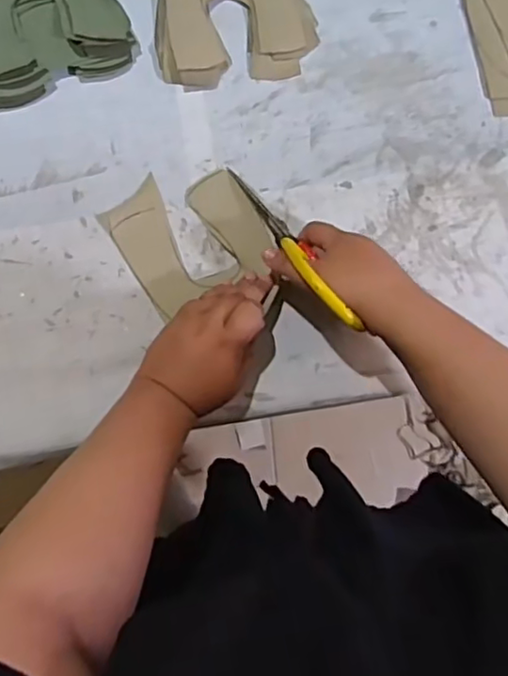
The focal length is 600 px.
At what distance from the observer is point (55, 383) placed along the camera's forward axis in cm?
58.1

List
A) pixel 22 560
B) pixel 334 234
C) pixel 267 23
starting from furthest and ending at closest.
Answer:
pixel 267 23 > pixel 334 234 > pixel 22 560

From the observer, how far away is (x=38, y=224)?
23.00 inches

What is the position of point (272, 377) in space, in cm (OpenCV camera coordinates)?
(1.5, 3.3, 60.3)

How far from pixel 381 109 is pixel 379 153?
5.0 centimetres

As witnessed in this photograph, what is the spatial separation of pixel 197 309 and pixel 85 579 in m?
0.237

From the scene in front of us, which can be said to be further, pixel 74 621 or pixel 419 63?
pixel 419 63

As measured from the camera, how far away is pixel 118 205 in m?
0.594

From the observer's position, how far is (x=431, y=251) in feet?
2.050

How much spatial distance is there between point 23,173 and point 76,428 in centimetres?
26.3

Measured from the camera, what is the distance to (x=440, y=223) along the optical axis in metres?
0.627

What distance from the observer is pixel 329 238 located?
1.814 ft

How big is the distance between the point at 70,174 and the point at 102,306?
0.144m

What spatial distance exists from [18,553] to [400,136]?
518 millimetres

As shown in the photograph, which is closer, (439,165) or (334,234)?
(334,234)

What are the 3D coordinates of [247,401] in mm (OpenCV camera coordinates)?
(-8, 55, 592)

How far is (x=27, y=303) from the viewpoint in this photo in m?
0.578

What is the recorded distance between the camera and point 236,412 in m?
0.589

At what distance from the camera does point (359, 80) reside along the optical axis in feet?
2.072

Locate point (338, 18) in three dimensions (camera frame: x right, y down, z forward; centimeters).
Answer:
(9.8, -36.1, 63.6)

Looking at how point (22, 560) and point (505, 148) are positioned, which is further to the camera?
point (505, 148)

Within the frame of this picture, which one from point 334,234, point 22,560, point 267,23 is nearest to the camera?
point 22,560

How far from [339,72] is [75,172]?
309mm
